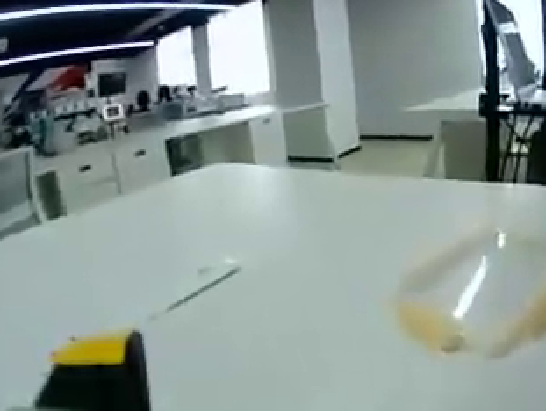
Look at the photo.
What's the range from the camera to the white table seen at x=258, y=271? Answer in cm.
The white table seen at x=258, y=271 sits about 47.2 cm away.
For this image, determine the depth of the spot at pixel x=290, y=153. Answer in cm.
451.0 cm from the camera.
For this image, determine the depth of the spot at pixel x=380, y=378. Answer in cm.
It's 26.1 cm away.
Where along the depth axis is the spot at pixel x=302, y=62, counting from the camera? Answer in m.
Around 4.287 m.
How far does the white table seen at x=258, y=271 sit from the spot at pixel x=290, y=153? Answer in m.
The distance is about 4.107 m.
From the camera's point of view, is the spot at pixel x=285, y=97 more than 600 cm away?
No.
